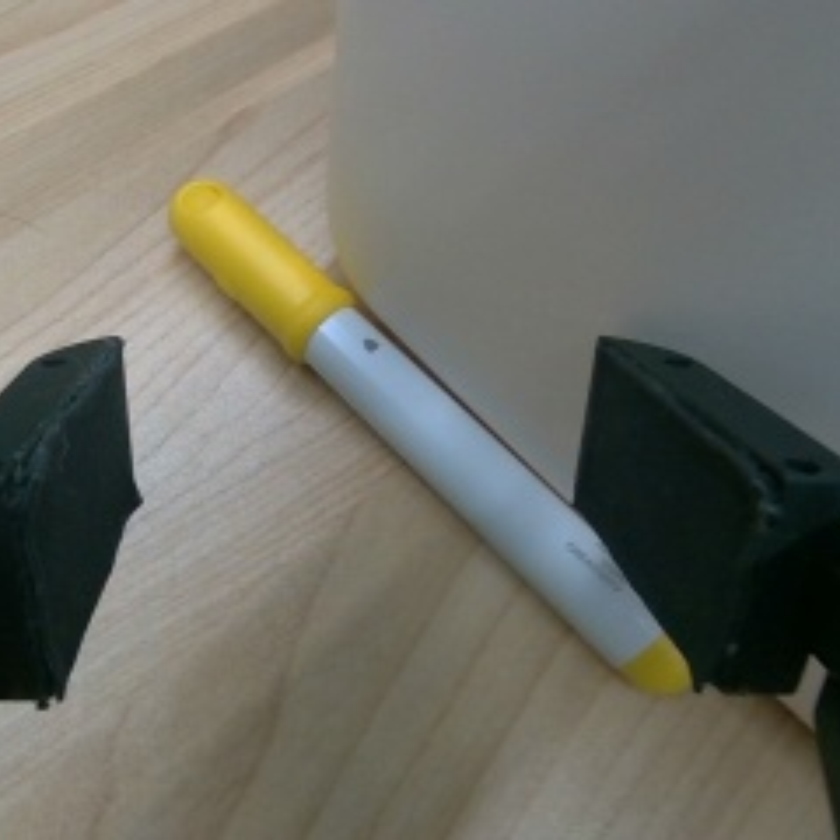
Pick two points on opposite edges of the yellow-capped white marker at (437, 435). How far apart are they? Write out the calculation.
Actual span ≈ 1.4 cm
Edges: (410, 463), (464, 408)
Span in pixels = √((464 - 410)² + (463 - 408)²) = 77 px
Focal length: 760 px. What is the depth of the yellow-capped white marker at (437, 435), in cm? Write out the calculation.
Distance from the camera = focal length × actual span / span in pixels = 760 × 1.4 / 77 = 13.8 cm
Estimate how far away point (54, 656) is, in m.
0.08
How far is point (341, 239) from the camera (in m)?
0.15
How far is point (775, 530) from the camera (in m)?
0.07
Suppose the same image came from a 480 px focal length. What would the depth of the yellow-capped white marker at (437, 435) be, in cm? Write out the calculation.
Distance from the camera = focal length × actual span / span in pixels = 480 × 1.4 / 77 = 8.7 cm
